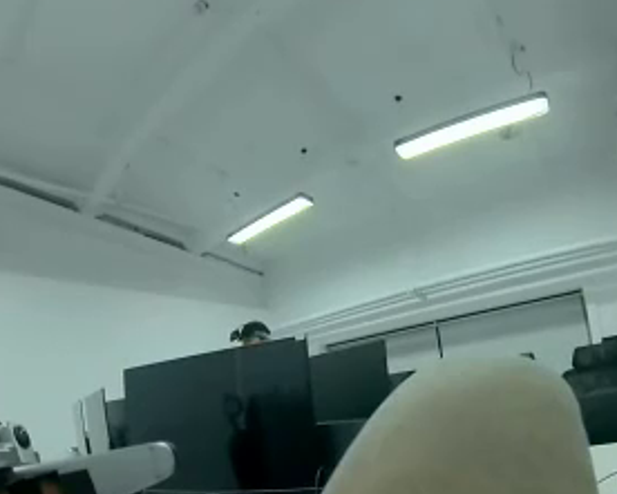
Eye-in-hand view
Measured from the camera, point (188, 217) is 467 centimetres away.
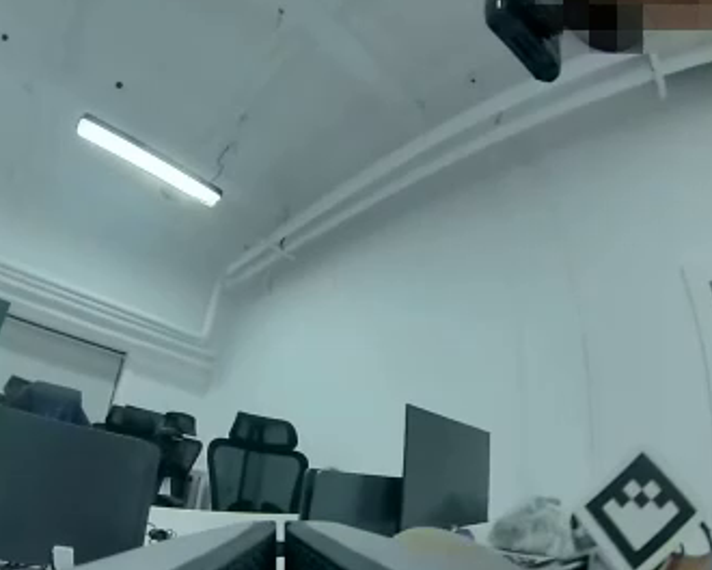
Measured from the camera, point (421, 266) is 223 centimetres away.
